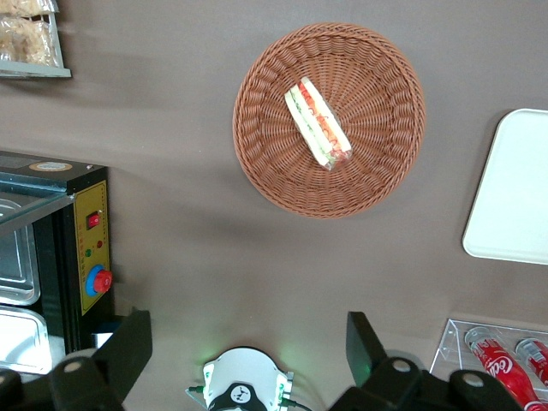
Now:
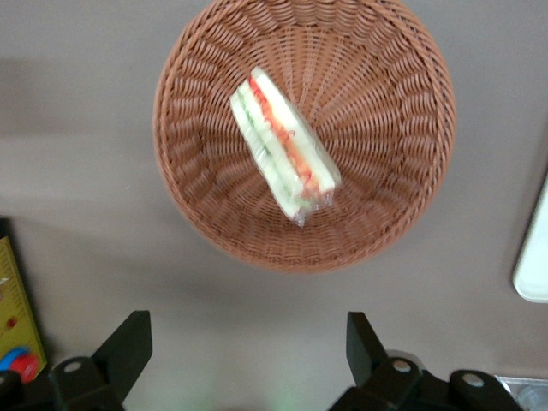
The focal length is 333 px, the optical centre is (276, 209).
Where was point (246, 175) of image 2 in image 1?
[286, 148]
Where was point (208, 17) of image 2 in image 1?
[281, 44]
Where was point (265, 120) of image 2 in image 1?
[309, 109]
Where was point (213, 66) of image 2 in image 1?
[275, 74]
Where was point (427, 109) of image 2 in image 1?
[409, 113]
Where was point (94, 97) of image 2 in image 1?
[189, 86]
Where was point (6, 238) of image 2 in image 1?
[104, 181]
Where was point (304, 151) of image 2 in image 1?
[333, 128]
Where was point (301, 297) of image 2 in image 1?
[313, 245]
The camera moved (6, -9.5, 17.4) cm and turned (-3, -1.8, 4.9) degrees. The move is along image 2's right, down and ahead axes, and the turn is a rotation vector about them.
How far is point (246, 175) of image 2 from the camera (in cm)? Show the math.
Match in image 1: (286, 148)
Lens distortion: small
With the camera's turn undone = (286, 148) rotated by (3, 1.8, -4.9) degrees = (291, 129)
Shift in y = 129 - 175 = -46 px
Pixels from centre = 129 - 209 = -80 px
Depth = (focal length * move down - pixels from centre * move ahead) / shift = (333 * (-9.5) - (-80) * 17.4) / (-46) = (-3163.5 - (-1392)) / (-46) = -1771.5 / (-46) = 38.5 cm
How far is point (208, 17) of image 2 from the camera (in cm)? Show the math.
Match in image 1: (281, 44)
Lens distortion: small
With the camera's turn undone = (281, 44) rotated by (3, 1.8, -4.9) degrees = (276, 21)
Shift in x = 276 - 208 = 68 px
Pixels from centre = 276 - 276 = 0 px
Depth = (focal length * move right - pixels from centre * move ahead) / shift = (333 * 6 - 0 * 17.4) / 68 = (1998 - 0) / 68 = 1998 / 68 = 29.4 cm
